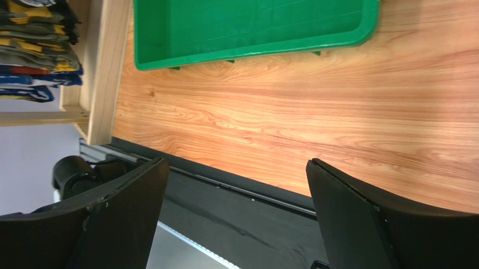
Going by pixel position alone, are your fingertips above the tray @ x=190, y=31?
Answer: No.
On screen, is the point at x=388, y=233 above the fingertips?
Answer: No.
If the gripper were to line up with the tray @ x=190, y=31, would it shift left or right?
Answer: I'd say left.
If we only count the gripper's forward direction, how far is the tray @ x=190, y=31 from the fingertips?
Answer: Estimated 0.315 meters.
